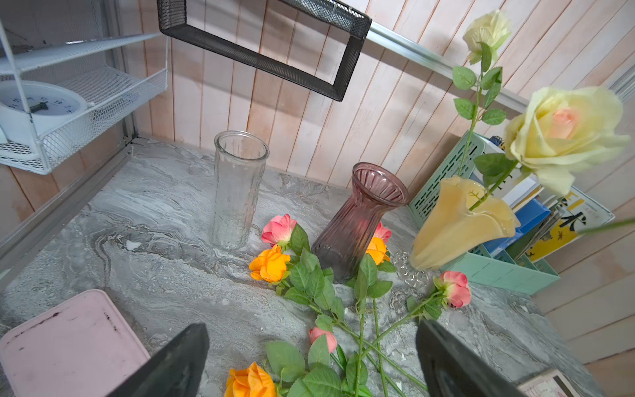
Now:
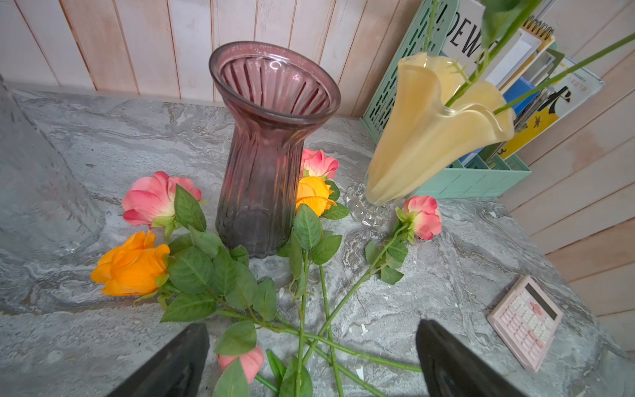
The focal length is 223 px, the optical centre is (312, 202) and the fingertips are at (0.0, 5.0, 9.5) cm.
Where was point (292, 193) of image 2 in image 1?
[362, 245]
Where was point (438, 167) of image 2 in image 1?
[464, 249]
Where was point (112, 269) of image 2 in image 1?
[266, 260]
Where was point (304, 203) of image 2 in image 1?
[368, 253]
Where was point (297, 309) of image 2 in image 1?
[357, 323]
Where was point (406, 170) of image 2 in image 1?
[441, 247]
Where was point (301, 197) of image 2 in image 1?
[367, 248]
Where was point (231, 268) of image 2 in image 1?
[321, 281]
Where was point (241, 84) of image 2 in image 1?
[362, 179]
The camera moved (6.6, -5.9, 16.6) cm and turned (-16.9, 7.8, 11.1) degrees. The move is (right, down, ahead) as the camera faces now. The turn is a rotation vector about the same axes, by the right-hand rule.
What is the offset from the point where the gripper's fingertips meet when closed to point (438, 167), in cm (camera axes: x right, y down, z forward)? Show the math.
In image 1: (464, 249)
Lens distortion: small, but non-square pixels can throw off triangulation
Depth: about 27.5 cm
Right of the camera: about 15.6 cm
Down from the camera: about -4.1 cm
From the fingertips = (right, down, depth) - fingertips = (15.6, -4.1, 27.5) - (0.0, 5.0, 9.5) = (15.6, -9.1, 18.0) cm
Would closing now pinch that exact spot? no
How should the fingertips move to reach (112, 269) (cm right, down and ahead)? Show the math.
In image 1: (266, 260)
Lens distortion: small
With the camera's turn undone = (266, 260) rotated by (16.9, -7.8, -11.1) degrees = (241, 205)
Parallax in x = 241 - 112 = 129 px
Pixels from centre = 241 - 312 = -71 px
Depth = (focal length * move right - pixels from centre * move ahead) / parallax = (223 * 6.6 - (-71) * 16.6) / 129 = (1471.8 - (-1178.6)) / 129 = 2650.4 / 129 = 20.5 cm
Right of the camera: about -18.4 cm
Down from the camera: about 5.7 cm
From the fingertips = (right, down, depth) - fingertips = (-18.4, 5.7, 20.5) - (0.0, 5.0, 9.5) = (-18.4, 0.7, 11.0) cm
Would closing now pinch that exact spot? no
